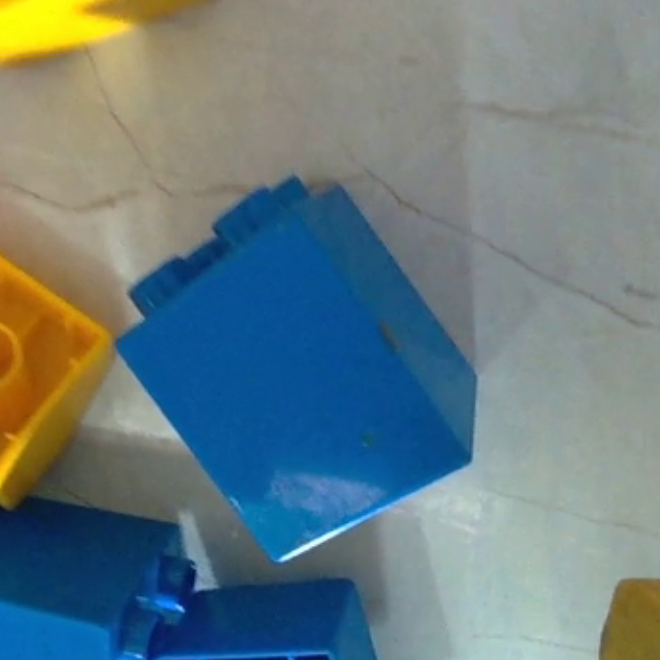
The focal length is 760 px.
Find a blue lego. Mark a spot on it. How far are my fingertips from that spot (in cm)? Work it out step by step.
Where the fingertips would meet: pixel (243, 626), depth ≈ 9.3 cm
Blue lego: pixel (293, 356), depth ≈ 9.6 cm
Ahead = object depth − fingertip depth = 9.6 − 9.3 = 0.3 cm
Right of the fingertips ≈ 0.6 cm
Down from the fingertips ≈ -3.3 cm
Straight-line distance = √(ahead² + right² + down²) = √(0.3² + 0.6² + (-3.3)²) = 3.4 cm
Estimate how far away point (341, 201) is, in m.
0.112
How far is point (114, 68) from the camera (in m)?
0.124
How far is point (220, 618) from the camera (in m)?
0.132
